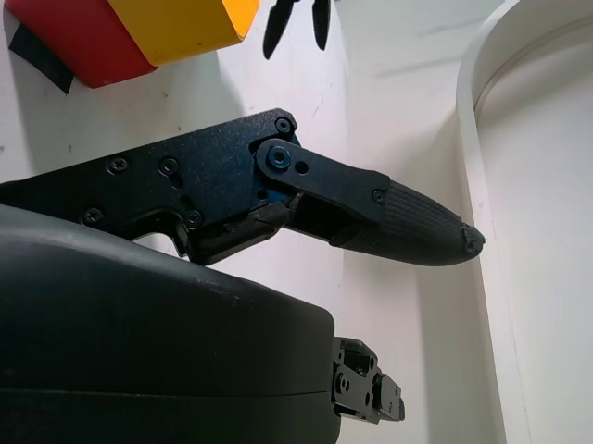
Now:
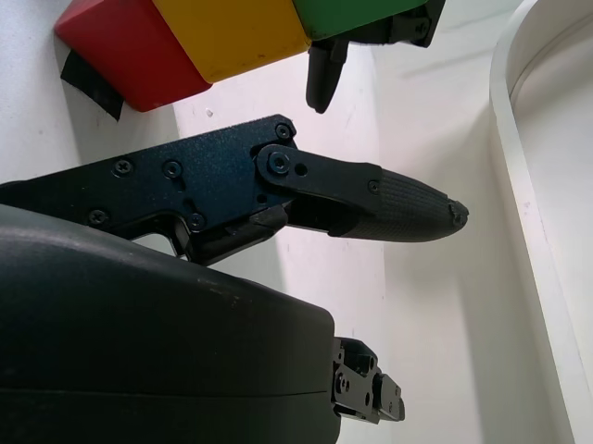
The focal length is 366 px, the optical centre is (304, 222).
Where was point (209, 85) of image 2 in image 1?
[155, 67]
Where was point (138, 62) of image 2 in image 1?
[87, 41]
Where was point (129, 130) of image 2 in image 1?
[79, 105]
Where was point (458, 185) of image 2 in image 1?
[421, 185]
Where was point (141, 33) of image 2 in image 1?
[88, 14]
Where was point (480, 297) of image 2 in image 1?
[434, 292]
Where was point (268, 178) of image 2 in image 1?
moved
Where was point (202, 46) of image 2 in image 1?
[146, 31]
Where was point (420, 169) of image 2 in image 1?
[389, 168]
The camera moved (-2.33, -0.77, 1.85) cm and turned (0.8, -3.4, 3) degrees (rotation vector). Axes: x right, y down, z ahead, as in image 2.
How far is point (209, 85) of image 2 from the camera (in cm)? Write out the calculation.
In image 1: (155, 67)
Lens distortion: small
Without the rotation = (155, 67) rotated by (-0.8, 3.4, -3) degrees = (173, 84)
Shift in x = 173 - 209 = -36 px
Pixels from centre = 173 - 304 = -131 px
Depth = (focal length × move right - pixels from centre × move ahead) / shift = (366 × (-2.33) - (-131) × 1.85) / (-36) = (-852.78 - (-242.35)) / (-36) = -610.43 / (-36) = 17.0 cm
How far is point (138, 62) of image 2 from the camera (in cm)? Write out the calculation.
In image 1: (87, 41)
Lens distortion: small
Without the rotation = (87, 41) rotated by (-0.8, 3.4, -3) degrees = (108, 64)
Shift in x = 108 - 138 = -30 px
Pixels from centre = 108 - 304 = -196 px
Depth = (focal length × move right - pixels from centre × move ahead) / shift = (366 × (-2.33) - (-196) × 1.85) / (-30) = (-852.78 - (-362.6)) / (-30) = -490.18 / (-30) = 16.3 cm
